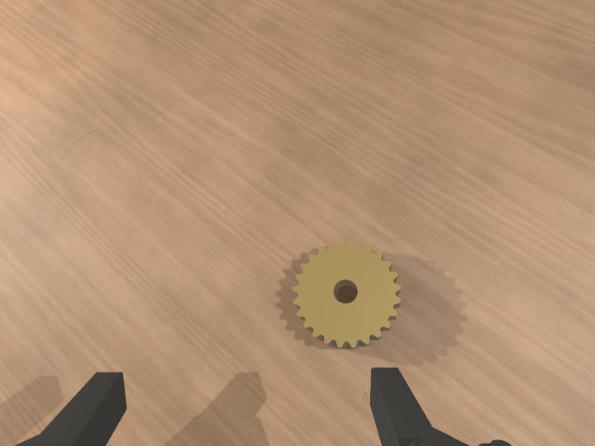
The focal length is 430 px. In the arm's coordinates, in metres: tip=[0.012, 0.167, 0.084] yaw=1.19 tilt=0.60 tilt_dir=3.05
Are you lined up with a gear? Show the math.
Gear: at (338, 275)
Where the gripper would land, going straight down: (298, 383)
Gap right in the image ≈ 0.022 m
Gap up in the image ≈ 0.047 m
Image right, in the arm's axes = (cos(yaw), sin(yaw)) = (cos(1.19), sin(1.19)) = (0.372, 0.928)
Image up, in the arm's axes = (-sin(yaw), cos(yaw)) = (-0.928, 0.372)
Move = gap right * image right + gap up * image up = 0.022 * (0.372, 0.928) + 0.047 * (-0.928, 0.372) = (-0.035, 0.038) m
New position = tip + move = (0.012, 0.167) + (-0.035, 0.038) = (-0.023, 0.205) m
Length of the move = sqrt((-0.035)^2 + 0.038^2) = 0.052 m
Lined up (within 0.02 m)? 0.052 >= 0.02, so no
